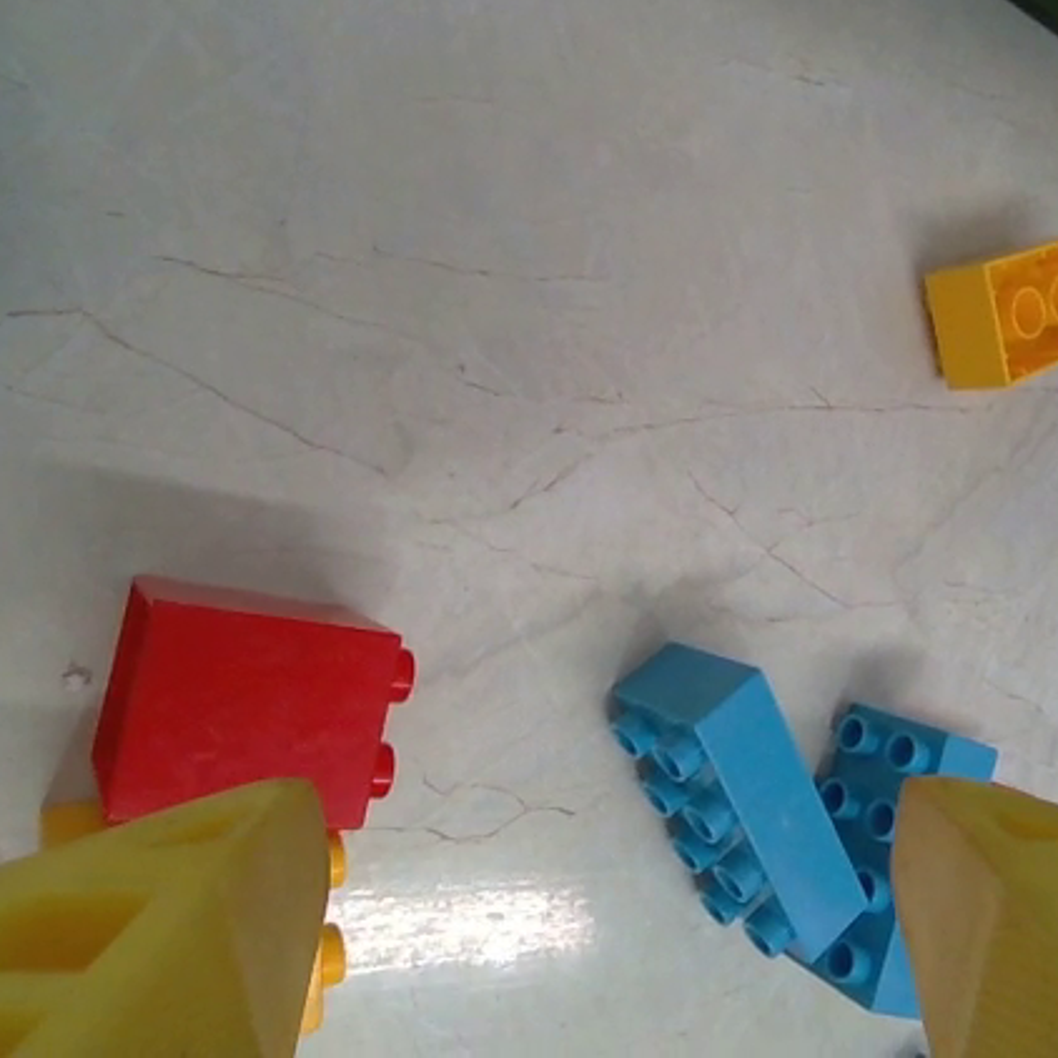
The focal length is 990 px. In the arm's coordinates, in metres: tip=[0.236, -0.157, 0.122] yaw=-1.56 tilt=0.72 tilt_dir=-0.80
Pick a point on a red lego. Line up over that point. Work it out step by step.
Red lego: at (239, 688)
Going straight down, the gripper lands at: (353, 693)
Error right in the image ≈ -0.017 m
Error up in the image ≈ 0.003 m
Image right, in the arm's axes = (cos(yaw), sin(yaw)) = (cos(-1.56), sin(-1.56)) = (0.011, -1.000)
Image up, in the arm's axes = (-sin(yaw), cos(yaw)) = (1.000, 0.011)
Move = error right × image right + error up × image up = -0.017 × (0.011, -1.000) + 0.003 × (1.000, 0.011) = (0.003, 0.017) m
Target = tip + move = (0.236, -0.157) + (0.003, 0.017) = (0.239, -0.140) m
Distance to move = √(0.003² + 0.017²) = 0.017 m
Lined up already (within 0.02 m)? 0.017 < 0.02, so yes
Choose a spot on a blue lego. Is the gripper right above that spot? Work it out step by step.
Blue lego: at (700, 720)
Going straight down, the gripper lands at: (353, 693)
Error right in the image ≈ 0.068 m
Error up in the image ≈ -0.014 m
Image right, in the arm's axes = (cos(yaw), sin(yaw)) = (cos(-1.56), sin(-1.56)) = (0.011, -1.000)
Image up, in the arm's axes = (-sin(yaw), cos(yaw)) = (1.000, 0.011)
Move = error right × image right + error up × image up = 0.068 × (0.011, -1.000) + (-0.014) × (1.000, 0.011) = (-0.013, -0.068) m
Target = tip + move = (0.236, -0.157) + (-0.013, -0.068) = (0.223, -0.225) m
Distance to move = √((-0.013)² + (-0.068)²) = 0.069 m
Lined up (within 0.02 m)? 0.069 ≥ 0.02, so no
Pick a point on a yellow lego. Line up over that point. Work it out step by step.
Yellow lego: at (1011, 317)
Going straight down, the gripper lands at: (353, 693)
Error right in the image ≈ 0.170 m
Error up in the image ≈ 0.073 m
Image right, in the arm's axes = (cos(yaw), sin(yaw)) = (cos(-1.56), sin(-1.56)) = (0.011, -1.000)
Image up, in the arm's axes = (-sin(yaw), cos(yaw)) = (1.000, 0.011)
Move = error right × image right + error up × image up = 0.170 × (0.011, -1.000) + 0.073 × (1.000, 0.011) = (0.075, -0.169) m
Target = tip + move = (0.236, -0.157) + (0.075, -0.169) = (0.311, -0.326) m
Distance to move = √(0.075² + (-0.169)²) = 0.185 m
Lined up already (within 0.02 m)? 0.185 ≥ 0.02, so no
